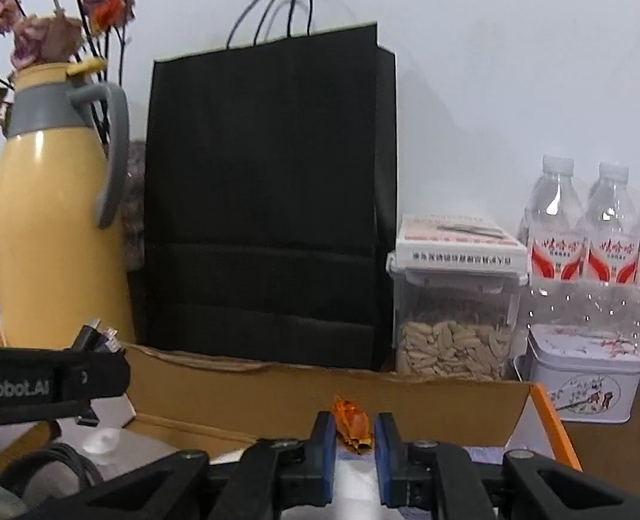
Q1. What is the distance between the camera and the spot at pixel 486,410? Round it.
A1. 26 cm

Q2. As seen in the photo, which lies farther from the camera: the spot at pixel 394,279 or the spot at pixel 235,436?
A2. The spot at pixel 394,279

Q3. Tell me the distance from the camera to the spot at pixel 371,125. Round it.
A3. 35 cm

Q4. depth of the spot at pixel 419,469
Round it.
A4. 9 cm

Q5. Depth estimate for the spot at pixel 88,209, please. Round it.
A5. 34 cm

